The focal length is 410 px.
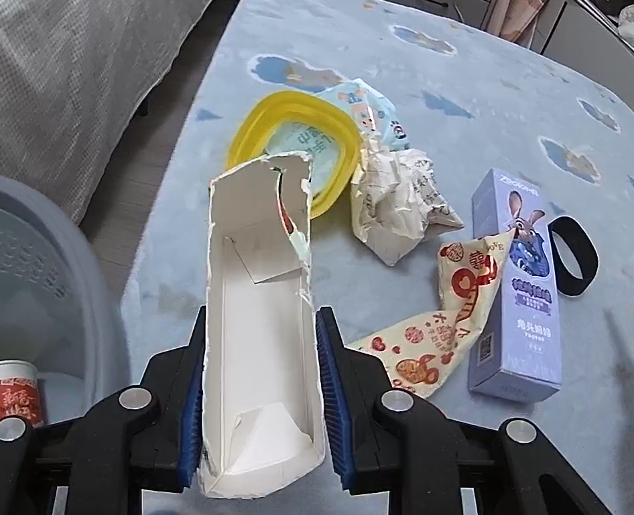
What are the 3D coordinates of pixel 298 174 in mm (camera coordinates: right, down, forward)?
(-5, -23, 112)

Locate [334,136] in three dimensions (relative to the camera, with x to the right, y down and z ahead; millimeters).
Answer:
(11, -72, 238)

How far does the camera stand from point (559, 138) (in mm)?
391

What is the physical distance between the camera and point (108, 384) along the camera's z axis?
147 mm

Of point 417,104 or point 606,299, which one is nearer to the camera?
point 606,299

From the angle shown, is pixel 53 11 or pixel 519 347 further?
pixel 53 11

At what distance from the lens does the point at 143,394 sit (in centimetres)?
7.6

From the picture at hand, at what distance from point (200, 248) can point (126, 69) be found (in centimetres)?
58.6

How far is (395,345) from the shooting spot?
197 mm

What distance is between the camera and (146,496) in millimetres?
141

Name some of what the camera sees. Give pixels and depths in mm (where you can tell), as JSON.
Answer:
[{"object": "red paper cup", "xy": [11, 394], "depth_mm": 289}, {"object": "patterned wrapper", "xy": [437, 327], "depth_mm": 205}, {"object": "black band", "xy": [574, 257]}, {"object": "yellow lid", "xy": [296, 146]}, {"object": "torn white carton", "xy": [259, 307]}, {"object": "purple box", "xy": [521, 301], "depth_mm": 205}]

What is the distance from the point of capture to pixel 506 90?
42.2 centimetres

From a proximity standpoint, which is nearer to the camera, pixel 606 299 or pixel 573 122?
pixel 606 299

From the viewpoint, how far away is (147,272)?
7.83 inches

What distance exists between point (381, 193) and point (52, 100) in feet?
1.523

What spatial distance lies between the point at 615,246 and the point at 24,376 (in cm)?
56.4

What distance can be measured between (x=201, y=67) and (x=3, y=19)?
798 millimetres

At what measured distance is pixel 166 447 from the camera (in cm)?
6.8
